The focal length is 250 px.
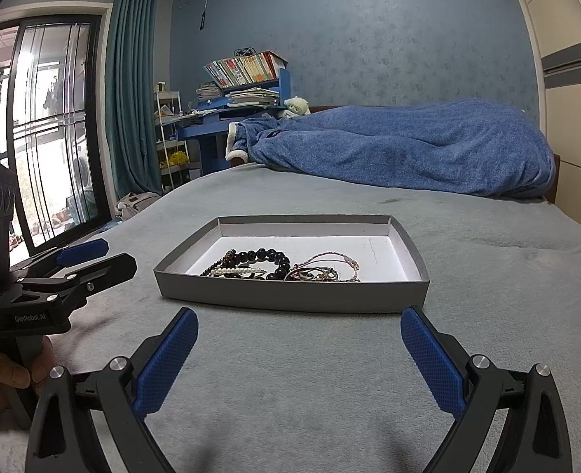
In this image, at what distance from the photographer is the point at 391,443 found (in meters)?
0.106

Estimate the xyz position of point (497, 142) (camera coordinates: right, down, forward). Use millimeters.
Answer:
(713, -332, 615)

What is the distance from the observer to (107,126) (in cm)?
144.1

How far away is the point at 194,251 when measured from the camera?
347 millimetres

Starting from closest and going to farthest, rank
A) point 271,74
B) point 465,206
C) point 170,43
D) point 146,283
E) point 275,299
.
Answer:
1. point 275,299
2. point 146,283
3. point 465,206
4. point 271,74
5. point 170,43

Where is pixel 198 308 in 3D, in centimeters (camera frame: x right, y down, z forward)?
(-9.8, 7.5, 24.8)

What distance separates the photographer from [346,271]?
300 mm

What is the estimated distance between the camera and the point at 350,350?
0.616ft

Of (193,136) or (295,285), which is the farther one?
(193,136)

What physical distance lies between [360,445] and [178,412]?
0.402 feet

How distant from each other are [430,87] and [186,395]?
1864 mm

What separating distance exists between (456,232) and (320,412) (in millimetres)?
404

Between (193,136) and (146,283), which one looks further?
(193,136)

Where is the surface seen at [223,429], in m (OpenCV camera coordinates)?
(-0.044, 0.124, 0.124)

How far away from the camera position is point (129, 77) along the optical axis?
4.613 feet

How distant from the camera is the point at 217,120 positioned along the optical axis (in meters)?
1.468

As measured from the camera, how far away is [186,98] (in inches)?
78.07

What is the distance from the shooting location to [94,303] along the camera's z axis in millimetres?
246

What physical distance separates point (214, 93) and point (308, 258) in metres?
1.842

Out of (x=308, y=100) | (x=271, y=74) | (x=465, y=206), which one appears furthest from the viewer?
(x=308, y=100)

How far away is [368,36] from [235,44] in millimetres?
1065

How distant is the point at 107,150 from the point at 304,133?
1.648 meters

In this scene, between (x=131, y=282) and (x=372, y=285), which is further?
(x=131, y=282)
